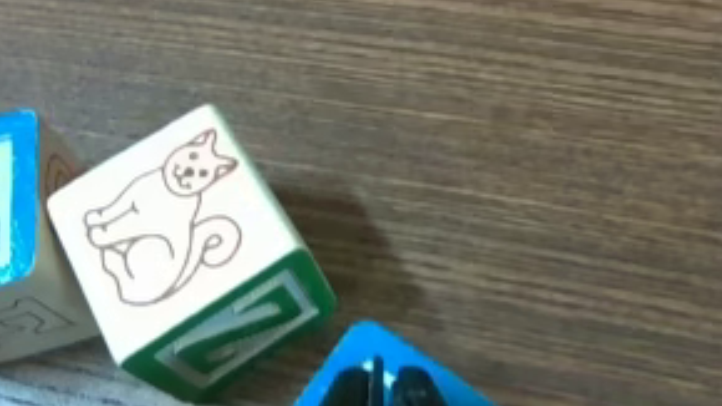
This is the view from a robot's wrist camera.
Question: Teleop here, how wide is the plain pale wooden cube @ (202, 282) so I can set the jaws in metres? Round it.
Answer: 0.03 metres

Question: Compute the depth of the plain pale wooden cube @ (202, 282) in camera coordinates. Report lengths in metres. Round it.
Answer: 0.12 metres

